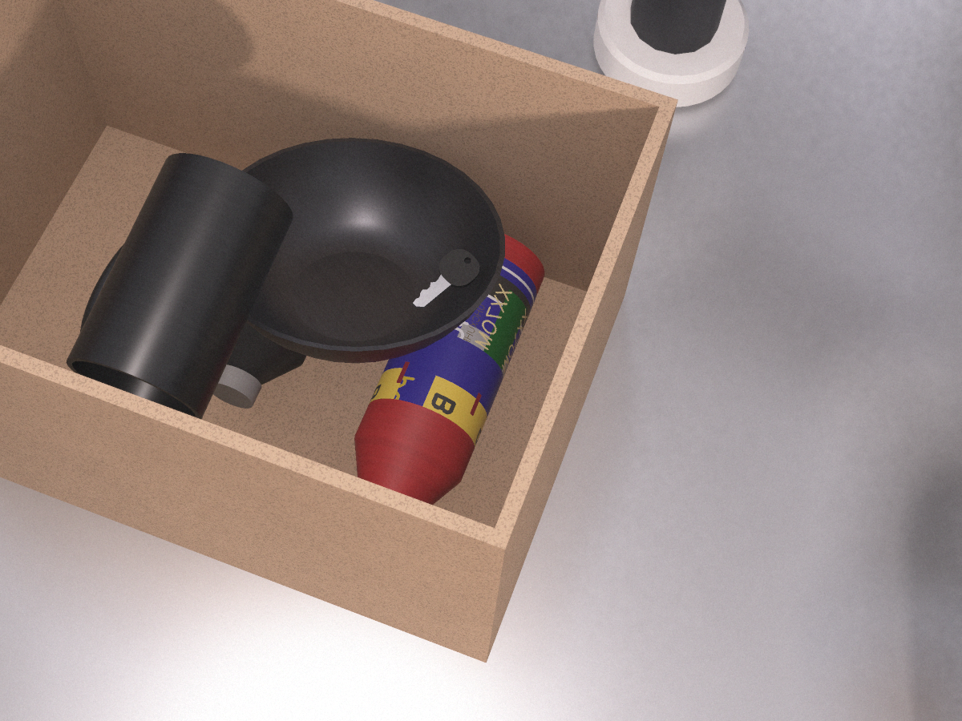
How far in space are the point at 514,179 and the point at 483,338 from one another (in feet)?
0.316

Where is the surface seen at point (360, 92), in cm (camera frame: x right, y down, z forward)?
(-7.0, -15.5, 82.6)

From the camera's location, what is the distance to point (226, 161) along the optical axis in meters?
0.958

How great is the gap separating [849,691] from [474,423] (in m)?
0.269

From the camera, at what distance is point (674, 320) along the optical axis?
0.931 metres

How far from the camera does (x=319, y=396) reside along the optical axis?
2.939 ft

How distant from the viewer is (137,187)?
37.62 inches

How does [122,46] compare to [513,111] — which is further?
[122,46]

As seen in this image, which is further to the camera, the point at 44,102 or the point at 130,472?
the point at 44,102

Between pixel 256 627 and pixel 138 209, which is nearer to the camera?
pixel 256 627

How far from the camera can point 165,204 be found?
69.2 centimetres

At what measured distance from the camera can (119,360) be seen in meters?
0.664

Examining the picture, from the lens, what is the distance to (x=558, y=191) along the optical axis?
2.758 feet

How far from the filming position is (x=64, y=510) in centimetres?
86.2

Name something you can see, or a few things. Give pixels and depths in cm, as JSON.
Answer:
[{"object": "key", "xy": [450, 275], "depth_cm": 79.6}, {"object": "mug", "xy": [182, 283], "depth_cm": 67.7}]

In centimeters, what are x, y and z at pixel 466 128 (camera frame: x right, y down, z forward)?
(-0.9, -13.3, 81.8)

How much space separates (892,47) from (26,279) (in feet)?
2.058

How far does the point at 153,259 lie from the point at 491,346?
0.238m
